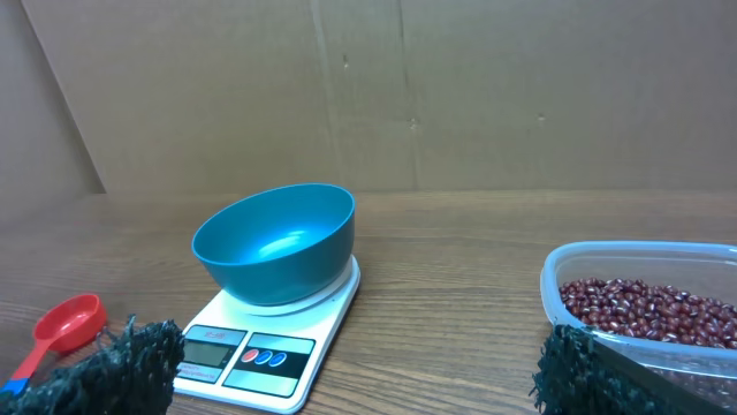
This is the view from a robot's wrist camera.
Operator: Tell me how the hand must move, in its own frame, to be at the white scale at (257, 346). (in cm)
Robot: left by 10.0 centimeters; down by 18.6 centimeters; forward by 18.3 centimeters
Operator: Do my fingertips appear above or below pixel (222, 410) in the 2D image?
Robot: above
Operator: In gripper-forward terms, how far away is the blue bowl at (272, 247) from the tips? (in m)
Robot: 0.321 meters
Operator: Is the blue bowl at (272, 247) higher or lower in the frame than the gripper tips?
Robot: higher
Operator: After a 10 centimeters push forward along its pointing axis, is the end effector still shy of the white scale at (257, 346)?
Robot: yes
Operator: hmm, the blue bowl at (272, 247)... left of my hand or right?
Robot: left
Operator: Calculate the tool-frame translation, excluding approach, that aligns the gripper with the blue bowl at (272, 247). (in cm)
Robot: left by 11.6 centimeters; down by 16.3 centimeters
